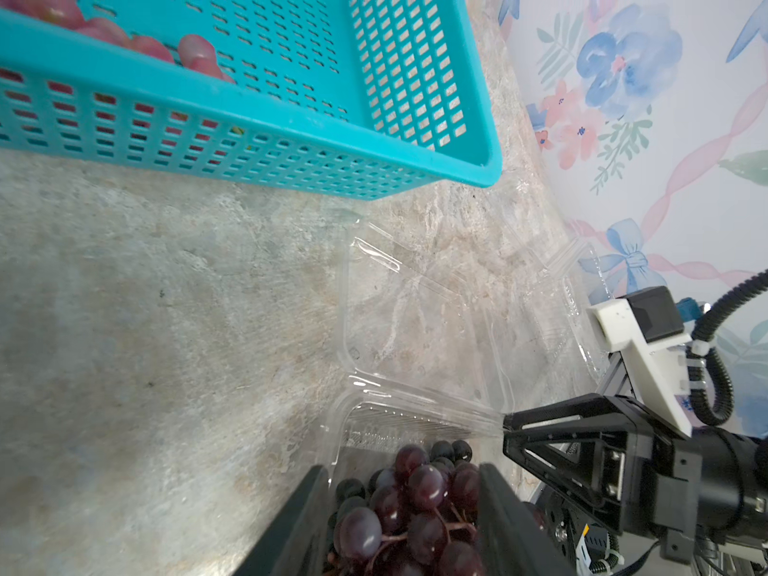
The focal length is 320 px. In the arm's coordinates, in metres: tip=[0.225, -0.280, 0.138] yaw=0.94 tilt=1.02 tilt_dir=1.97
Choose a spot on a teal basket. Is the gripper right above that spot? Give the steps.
Teal basket: at (352, 111)
Where the gripper would land: (265, 449)
Gap right in the image ≈ 0.034 m
Gap up in the image ≈ 0.252 m
Image right, in the arm's axes = (cos(yaw), sin(yaw)) = (cos(0.94), sin(0.94)) = (0.590, 0.808)
Image up, in the arm's axes = (-sin(yaw), cos(yaw)) = (-0.808, 0.590)
Move = gap right × image right + gap up × image up = 0.034 × (0.590, 0.808) + 0.252 × (-0.808, 0.590) = (-0.184, 0.176) m
Target = tip + move = (0.225, -0.280) + (-0.184, 0.176) = (0.041, -0.104) m
Distance to move = √((-0.184)² + 0.176²) = 0.255 m
Lined up (within 0.02 m)? 0.255 ≥ 0.02, so no
